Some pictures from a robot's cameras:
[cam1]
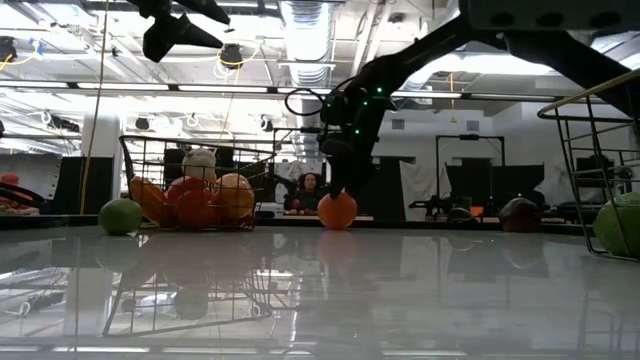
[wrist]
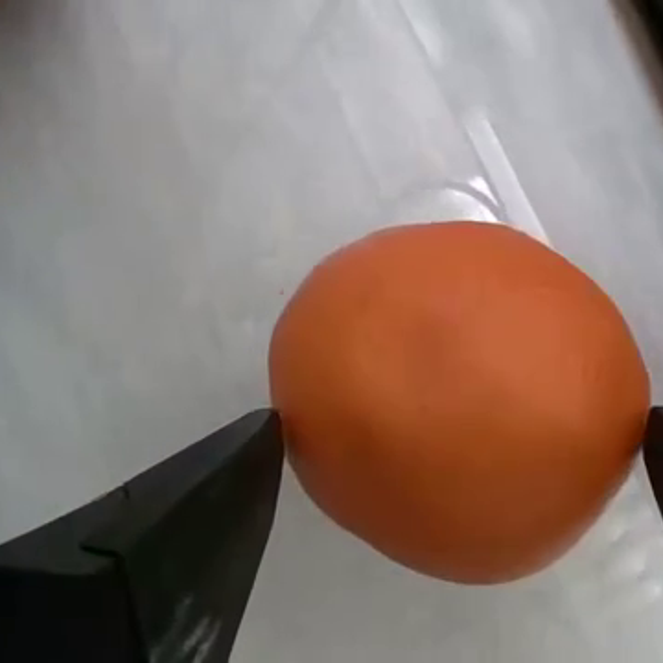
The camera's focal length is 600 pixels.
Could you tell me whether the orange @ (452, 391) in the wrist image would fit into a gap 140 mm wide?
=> Yes
